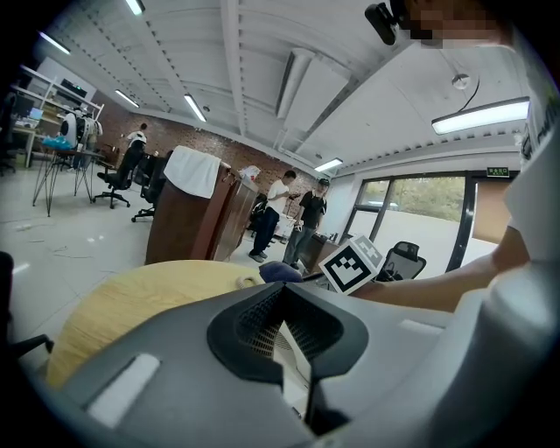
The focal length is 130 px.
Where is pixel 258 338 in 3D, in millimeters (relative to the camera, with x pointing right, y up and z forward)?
(-15, -80, 70)

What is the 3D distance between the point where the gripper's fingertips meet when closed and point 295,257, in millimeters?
2212

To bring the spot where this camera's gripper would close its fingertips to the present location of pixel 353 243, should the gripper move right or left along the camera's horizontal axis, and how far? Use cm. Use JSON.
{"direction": "right", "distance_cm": 9.5}

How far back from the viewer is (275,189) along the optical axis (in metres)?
2.011

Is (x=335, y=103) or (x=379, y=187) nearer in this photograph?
(x=335, y=103)

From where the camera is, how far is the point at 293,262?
223.3 cm

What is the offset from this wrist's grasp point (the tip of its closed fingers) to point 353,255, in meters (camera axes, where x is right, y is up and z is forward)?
(0.094, 0.003, 0.059)

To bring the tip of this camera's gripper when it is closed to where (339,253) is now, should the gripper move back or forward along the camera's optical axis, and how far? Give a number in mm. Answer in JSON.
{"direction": "forward", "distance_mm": 72}

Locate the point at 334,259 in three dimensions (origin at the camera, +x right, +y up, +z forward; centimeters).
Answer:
(8.0, -6.0, 18.5)

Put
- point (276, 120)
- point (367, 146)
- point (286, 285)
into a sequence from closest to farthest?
1. point (286, 285)
2. point (367, 146)
3. point (276, 120)

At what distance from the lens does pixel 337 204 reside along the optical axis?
3.840 m

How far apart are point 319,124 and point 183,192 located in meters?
2.595

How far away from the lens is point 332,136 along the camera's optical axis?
99.92 inches

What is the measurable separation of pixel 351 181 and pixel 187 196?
393.6cm

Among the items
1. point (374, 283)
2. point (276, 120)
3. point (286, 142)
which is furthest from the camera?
point (286, 142)

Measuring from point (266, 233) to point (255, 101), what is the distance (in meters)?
2.755

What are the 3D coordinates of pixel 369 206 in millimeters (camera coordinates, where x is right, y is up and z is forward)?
(2148, 328, 2852)

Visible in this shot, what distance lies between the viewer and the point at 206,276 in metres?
0.304

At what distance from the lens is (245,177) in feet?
3.283

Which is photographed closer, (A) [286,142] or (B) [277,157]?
(A) [286,142]

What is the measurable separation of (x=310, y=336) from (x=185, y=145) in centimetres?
520.8

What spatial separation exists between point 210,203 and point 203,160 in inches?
9.51

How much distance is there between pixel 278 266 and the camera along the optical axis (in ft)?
0.958

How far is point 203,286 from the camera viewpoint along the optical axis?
10.33 inches

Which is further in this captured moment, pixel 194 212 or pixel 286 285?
pixel 194 212

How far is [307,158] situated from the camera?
13.515 feet

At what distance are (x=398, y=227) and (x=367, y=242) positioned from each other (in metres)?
2.843
